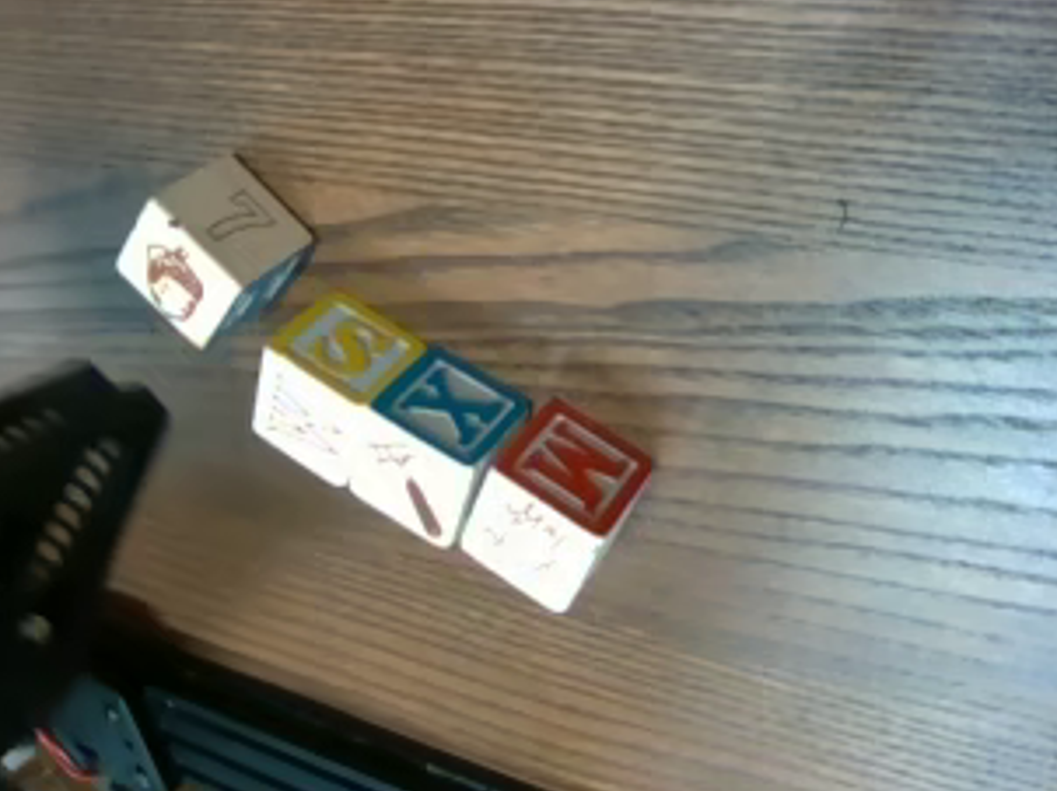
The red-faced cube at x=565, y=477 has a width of 3.1 cm.
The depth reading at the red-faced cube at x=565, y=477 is 25.5 cm.
